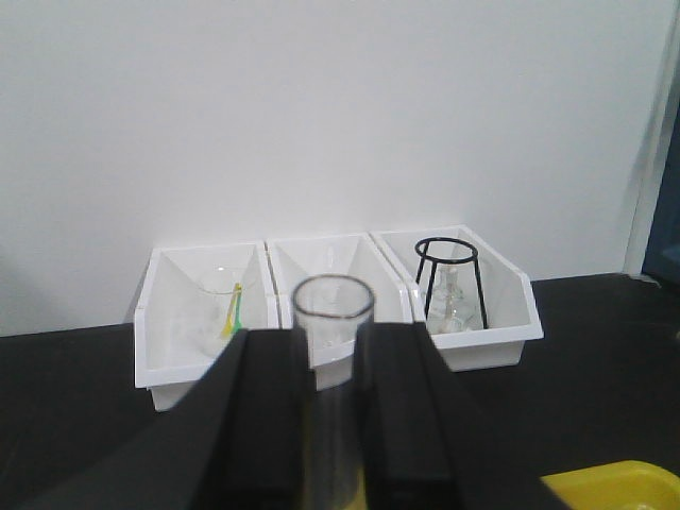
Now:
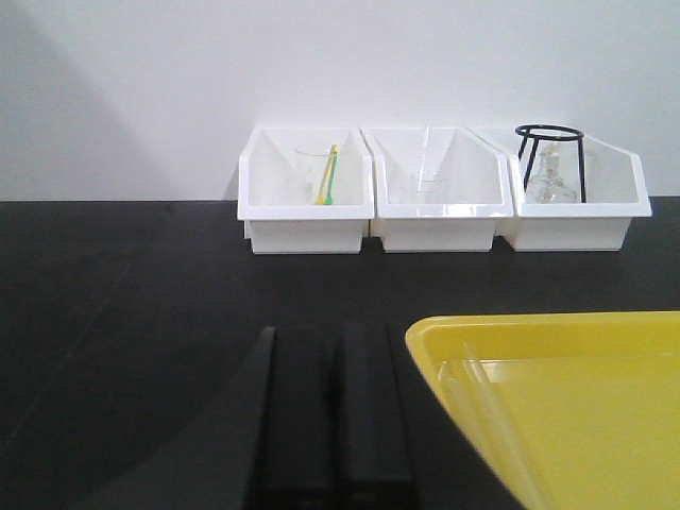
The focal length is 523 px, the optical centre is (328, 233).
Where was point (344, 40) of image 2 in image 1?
[242, 160]
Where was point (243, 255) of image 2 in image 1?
[145, 414]
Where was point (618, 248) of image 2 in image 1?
[517, 362]
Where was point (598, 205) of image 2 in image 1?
[494, 331]
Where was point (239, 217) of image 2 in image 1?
[138, 384]
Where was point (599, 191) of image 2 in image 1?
[496, 306]
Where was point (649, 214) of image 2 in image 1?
[541, 335]
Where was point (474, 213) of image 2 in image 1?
hidden
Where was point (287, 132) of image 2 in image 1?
[188, 252]
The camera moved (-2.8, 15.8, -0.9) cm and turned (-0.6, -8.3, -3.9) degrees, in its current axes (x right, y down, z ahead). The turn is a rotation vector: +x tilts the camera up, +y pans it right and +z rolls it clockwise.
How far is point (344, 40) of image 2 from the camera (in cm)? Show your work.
Same point in image 1: (242, 160)
Lens distortion: small
With the camera's turn undone = (242, 160) rotated by (0.6, 8.3, 3.9) degrees = (324, 152)
Disparity in y = 152 - 40 = 112 px
Pixels from centre = 152 - 233 = -81 px
Depth = (focal length * move down - pixels from centre * move ahead) / disparity = (523 * 15.8 - (-81) * (-0.9)) / 112 = (8263.4 - 72.9) / 112 = 8190.5 / 112 = 73.1 cm
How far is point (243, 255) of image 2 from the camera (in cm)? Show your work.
Same point in image 1: (145, 414)
Lens distortion: small
With the camera's turn undone = (145, 414) rotated by (0.6, 8.3, 3.9) degrees = (216, 391)
Disparity in y = 391 - 255 = 136 px
Pixels from centre = 391 - 233 = 158 px
Depth = (focal length * move down - pixels from centre * move ahead) / disparity = (523 * 15.8 - 158 * (-0.9)) / 136 = (8263.4 - (-142.2)) / 136 = 8405.6 / 136 = 61.8 cm
